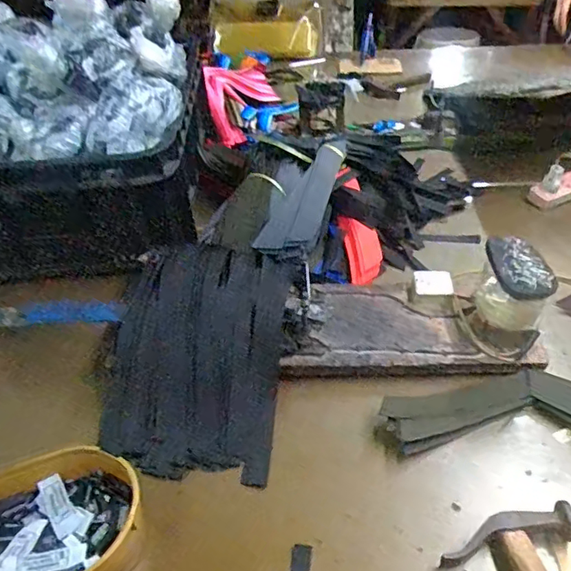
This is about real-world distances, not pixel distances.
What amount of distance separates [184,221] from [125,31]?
0.26 m

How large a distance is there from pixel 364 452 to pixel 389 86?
96.9cm

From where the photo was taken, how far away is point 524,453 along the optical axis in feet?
1.65

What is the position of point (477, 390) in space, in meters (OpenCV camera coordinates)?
(0.210, 0.115, 0.554)

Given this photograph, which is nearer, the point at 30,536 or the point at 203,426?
the point at 30,536

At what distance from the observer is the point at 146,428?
52.6cm

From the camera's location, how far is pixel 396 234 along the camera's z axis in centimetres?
78.2

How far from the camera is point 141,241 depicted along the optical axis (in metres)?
0.74

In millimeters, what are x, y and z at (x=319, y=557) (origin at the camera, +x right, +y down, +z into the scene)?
(30, 241, 443)

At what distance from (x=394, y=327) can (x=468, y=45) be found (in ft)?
7.80

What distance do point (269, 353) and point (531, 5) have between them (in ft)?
8.45

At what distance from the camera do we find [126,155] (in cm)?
67.8

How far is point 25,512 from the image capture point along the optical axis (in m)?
0.48

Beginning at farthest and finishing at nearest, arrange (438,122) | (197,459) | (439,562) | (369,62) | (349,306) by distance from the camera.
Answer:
(369,62) → (438,122) → (349,306) → (197,459) → (439,562)

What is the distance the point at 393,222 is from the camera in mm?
790

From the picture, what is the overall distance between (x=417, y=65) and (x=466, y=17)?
28.9 cm

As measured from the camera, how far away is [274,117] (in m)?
1.06

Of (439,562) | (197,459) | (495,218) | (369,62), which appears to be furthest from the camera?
(369,62)

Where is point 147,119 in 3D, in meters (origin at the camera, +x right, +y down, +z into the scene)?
(-0.175, -0.210, 0.692)

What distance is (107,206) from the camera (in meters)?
0.72

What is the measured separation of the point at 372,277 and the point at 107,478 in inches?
16.41

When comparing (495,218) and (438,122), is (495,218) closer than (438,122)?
Yes

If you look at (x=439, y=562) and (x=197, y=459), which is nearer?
(x=439, y=562)
